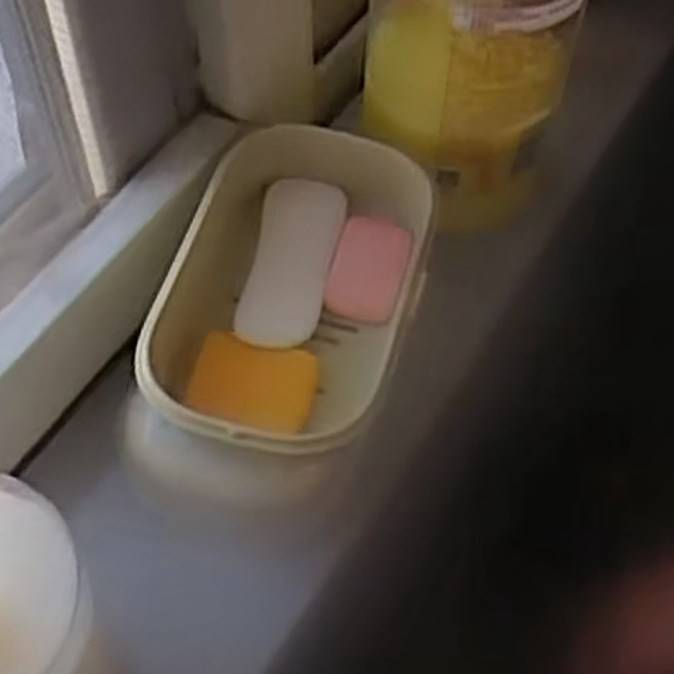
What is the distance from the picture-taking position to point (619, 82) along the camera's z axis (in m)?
0.583

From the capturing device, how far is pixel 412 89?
473 mm

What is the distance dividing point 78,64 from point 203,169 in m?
0.072

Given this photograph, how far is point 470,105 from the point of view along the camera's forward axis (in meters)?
0.430

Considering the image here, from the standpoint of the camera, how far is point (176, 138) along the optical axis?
0.446 metres

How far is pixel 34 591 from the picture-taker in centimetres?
32.5

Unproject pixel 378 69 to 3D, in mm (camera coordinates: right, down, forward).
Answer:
(18, -115, 469)

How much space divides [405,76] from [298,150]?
0.061 meters

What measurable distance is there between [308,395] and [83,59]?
145mm

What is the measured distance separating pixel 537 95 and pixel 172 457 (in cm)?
19.8

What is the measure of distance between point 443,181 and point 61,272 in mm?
163

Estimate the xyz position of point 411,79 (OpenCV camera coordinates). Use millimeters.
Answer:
(32, -111, 471)

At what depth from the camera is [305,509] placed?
412 millimetres

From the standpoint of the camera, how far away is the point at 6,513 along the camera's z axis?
13.13 inches

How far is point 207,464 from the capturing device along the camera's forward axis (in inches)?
16.08

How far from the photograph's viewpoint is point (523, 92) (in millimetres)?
426

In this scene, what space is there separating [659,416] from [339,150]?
62.1 centimetres

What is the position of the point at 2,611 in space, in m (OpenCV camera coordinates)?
(-0.092, 0.075, 0.324)
